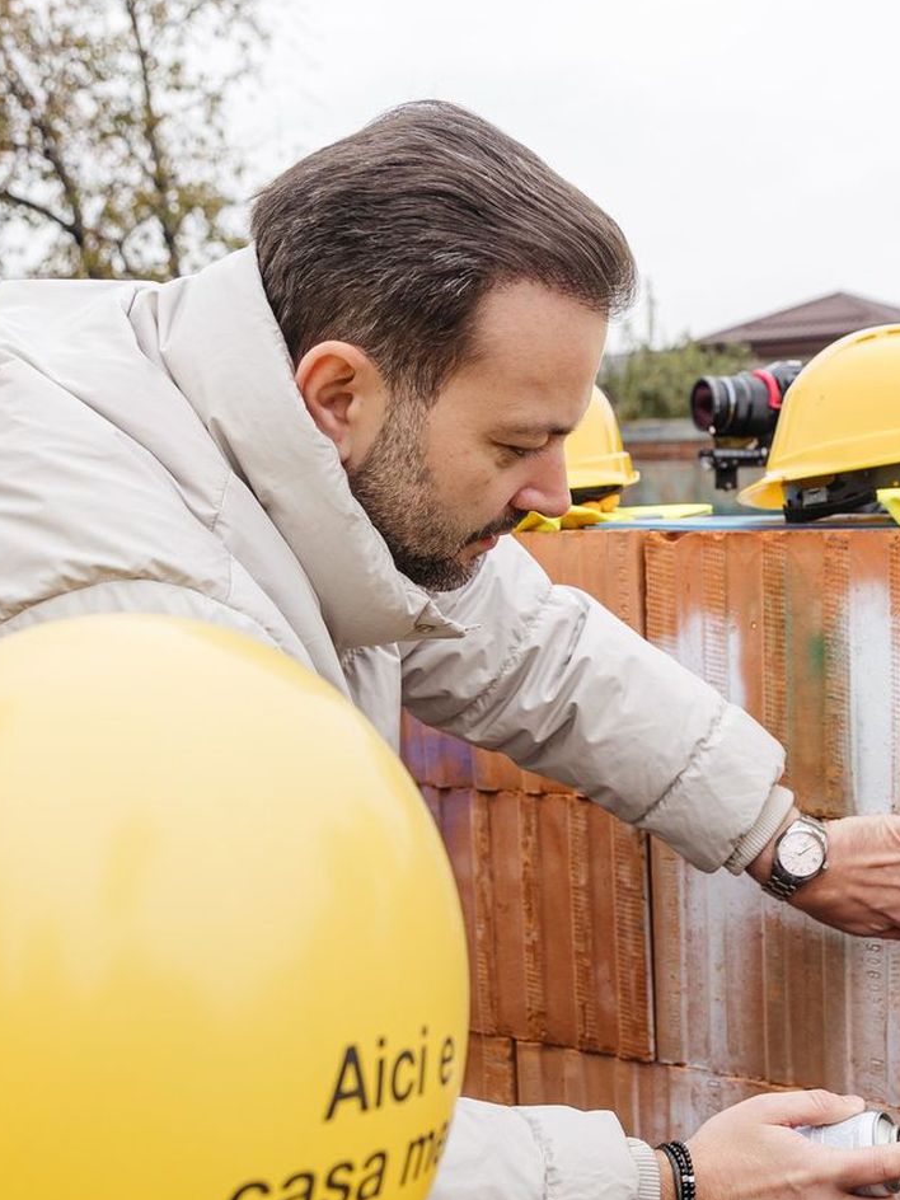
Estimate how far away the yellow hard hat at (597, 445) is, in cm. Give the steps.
Edge pixels: (595, 387), (634, 485)
True size ≈ 22.1 cm
Size in the image = √((634 − 595)² + (485 − 387)²) = 105 px
Focal length ≈ 1580 px
Depth = focal length × true size ÷ size in the image = 1580 × 22.1 ÷ 105 = 332.6 cm
